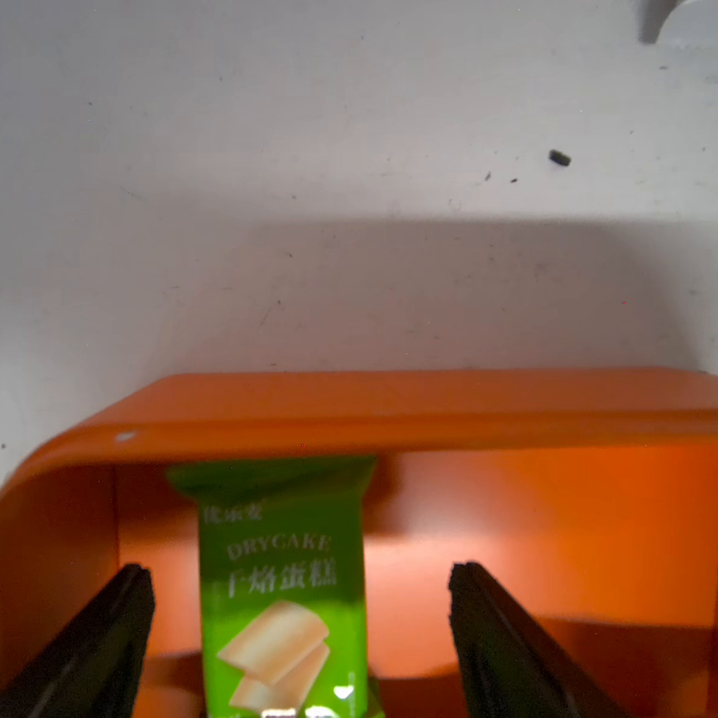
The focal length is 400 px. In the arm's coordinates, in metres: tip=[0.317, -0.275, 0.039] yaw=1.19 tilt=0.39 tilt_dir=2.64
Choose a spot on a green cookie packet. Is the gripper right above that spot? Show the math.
Green cookie packet: pixel (279, 512)
Going straight down, the gripper lands at: (303, 565)
Error right in the picture: about -0.006 m
Error up in the picture: about 0.012 m
Picture right, in the arm's axes = (cos(yaw), sin(yaw)) = (cos(1.19), sin(1.19)) = (0.372, 0.928)
Picture up, in the arm's axes = (-sin(yaw), cos(yaw)) = (-0.928, 0.372)
Move = error right * picture right + error up * picture up = -0.006 * (0.372, 0.928) + 0.012 * (-0.928, 0.372) = (-0.013, -0.001) m
Goal = tip + move = (0.317, -0.275) + (-0.013, -0.001) = (0.304, -0.276) m
Length of the move = sqrt((-0.013)^2 + (-0.001)^2) = 0.013 m
Lined up (within 0.02 m)? 0.013 < 0.02, so yes
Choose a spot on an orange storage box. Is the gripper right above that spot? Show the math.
Orange storage box: pixel (666, 504)
Going straight down, the gripper lands at: (303, 565)
Error right in the picture: about 0.112 m
Error up in the picture: about 0.003 m
Picture right, in the arm's axes = (cos(yaw), sin(yaw)) = (cos(1.19), sin(1.19)) = (0.372, 0.928)
Picture up, in the arm's axes = (-sin(yaw), cos(yaw)) = (-0.928, 0.372)
Move = error right * picture right + error up * picture up = 0.112 * (0.372, 0.928) + 0.003 * (-0.928, 0.372) = (0.039, 0.105) m
Goal = tip + move = (0.317, -0.275) + (0.039, 0.105) = (0.356, -0.170) m
Length of the move = sqrt(0.039^2 + 0.105^2) = 0.112 m
Lined up (within 0.02 m)? 0.112 >= 0.02, so no
